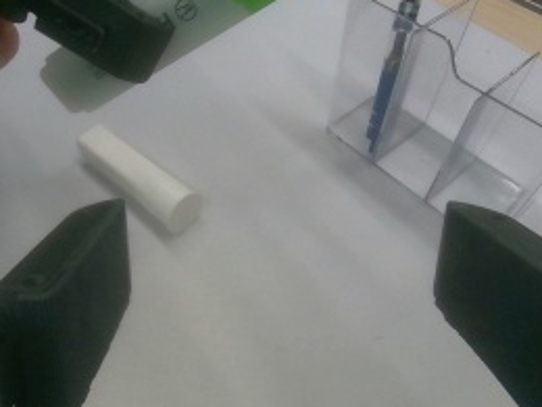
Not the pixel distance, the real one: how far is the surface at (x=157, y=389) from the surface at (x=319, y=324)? Approx. 3.3 inches.
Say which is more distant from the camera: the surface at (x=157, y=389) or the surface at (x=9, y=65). The surface at (x=9, y=65).
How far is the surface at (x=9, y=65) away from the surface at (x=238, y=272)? Approx. 10.1 inches.
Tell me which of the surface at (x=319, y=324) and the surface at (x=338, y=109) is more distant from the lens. The surface at (x=338, y=109).
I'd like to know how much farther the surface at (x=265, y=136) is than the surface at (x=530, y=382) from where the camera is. Approx. 9.1 inches.
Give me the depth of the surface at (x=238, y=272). Approx. 9.7 inches.
